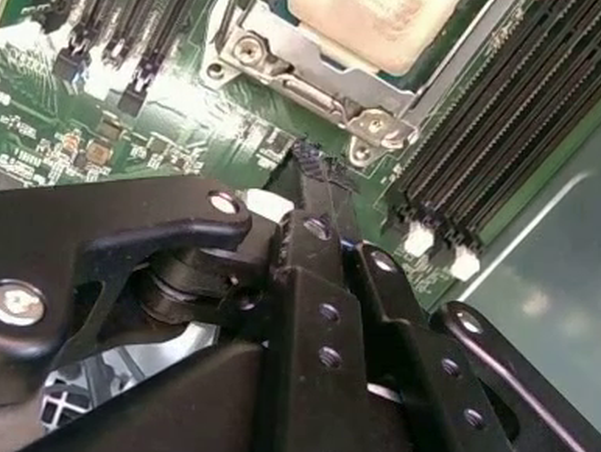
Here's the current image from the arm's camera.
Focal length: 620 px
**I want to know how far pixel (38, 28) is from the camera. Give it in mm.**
Roughly 167 millimeters.

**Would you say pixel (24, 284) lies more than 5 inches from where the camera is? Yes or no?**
No.

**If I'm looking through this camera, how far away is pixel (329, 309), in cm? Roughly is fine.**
Roughly 10 centimeters.

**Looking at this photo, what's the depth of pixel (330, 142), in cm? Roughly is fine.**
Roughly 21 centimeters.

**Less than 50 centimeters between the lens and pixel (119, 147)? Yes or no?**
Yes.

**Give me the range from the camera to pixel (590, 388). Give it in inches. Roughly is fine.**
Roughly 7 inches.

